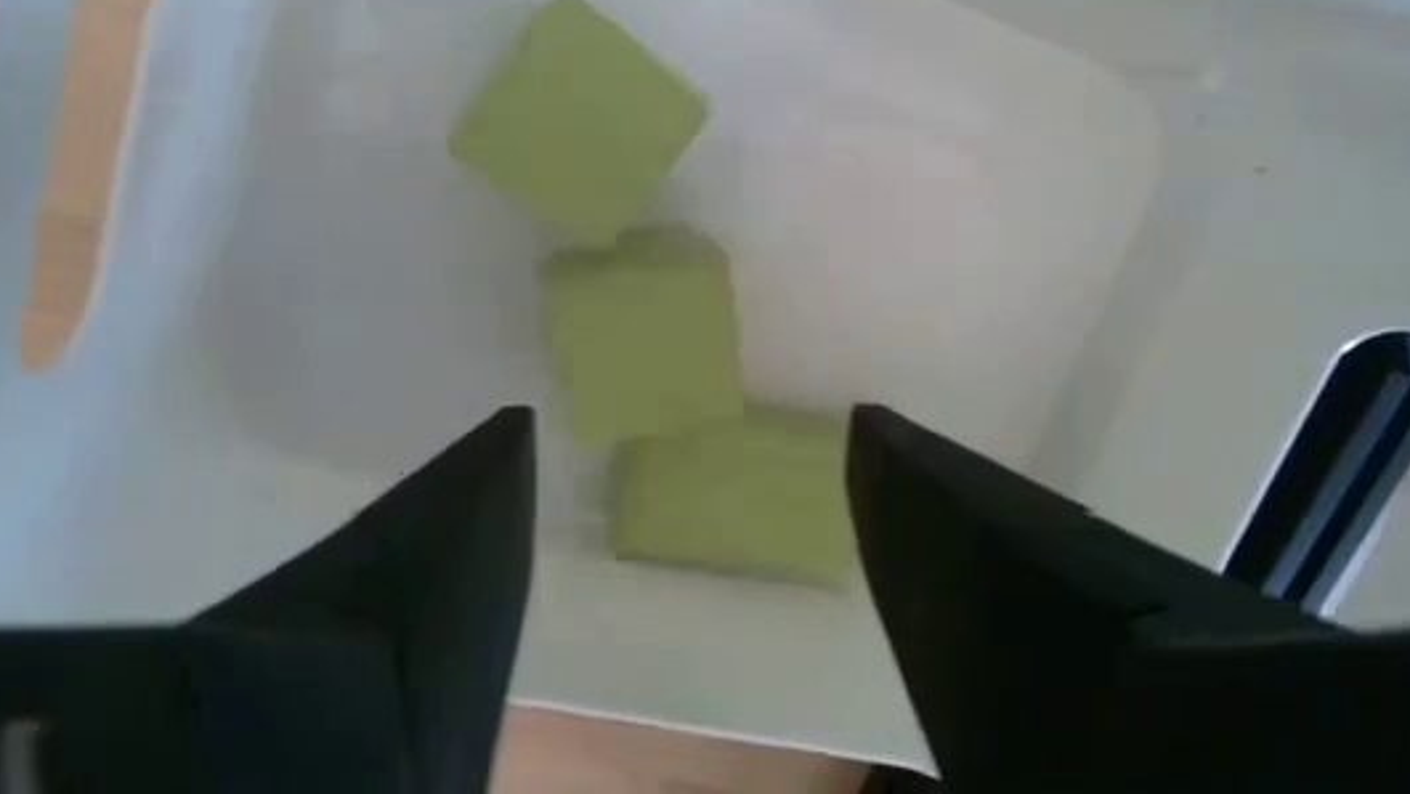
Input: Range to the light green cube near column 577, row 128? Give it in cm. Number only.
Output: 14.4
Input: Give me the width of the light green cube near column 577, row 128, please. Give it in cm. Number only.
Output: 3.2
